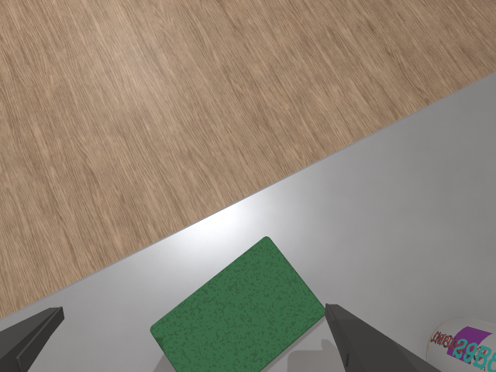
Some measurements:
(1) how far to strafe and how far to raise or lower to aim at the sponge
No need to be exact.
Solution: 1 in right, 3 in down
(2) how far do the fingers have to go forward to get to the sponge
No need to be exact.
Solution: 4 in
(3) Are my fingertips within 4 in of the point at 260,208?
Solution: no
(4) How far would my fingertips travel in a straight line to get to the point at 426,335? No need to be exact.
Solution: 9 in
